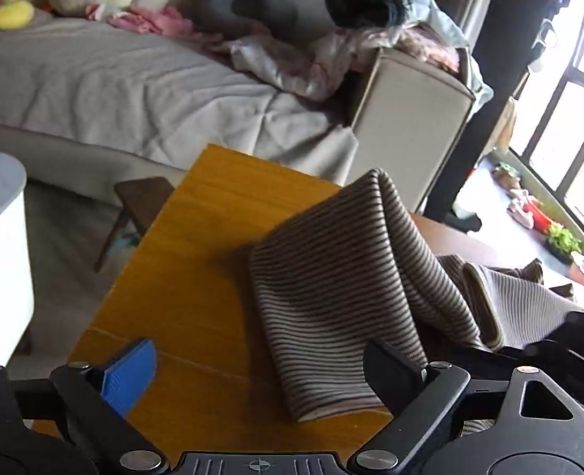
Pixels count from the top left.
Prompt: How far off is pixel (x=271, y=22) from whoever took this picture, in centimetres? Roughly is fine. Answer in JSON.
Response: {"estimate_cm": 118}

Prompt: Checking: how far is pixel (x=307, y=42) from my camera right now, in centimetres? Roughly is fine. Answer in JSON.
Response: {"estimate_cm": 120}

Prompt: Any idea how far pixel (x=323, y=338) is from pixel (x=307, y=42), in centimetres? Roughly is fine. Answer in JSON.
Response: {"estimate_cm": 120}

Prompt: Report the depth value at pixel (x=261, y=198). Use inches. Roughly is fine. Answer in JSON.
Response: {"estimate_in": 14}

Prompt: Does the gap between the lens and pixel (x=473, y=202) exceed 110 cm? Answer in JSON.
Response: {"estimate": true}

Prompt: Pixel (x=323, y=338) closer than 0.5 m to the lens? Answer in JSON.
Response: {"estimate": true}

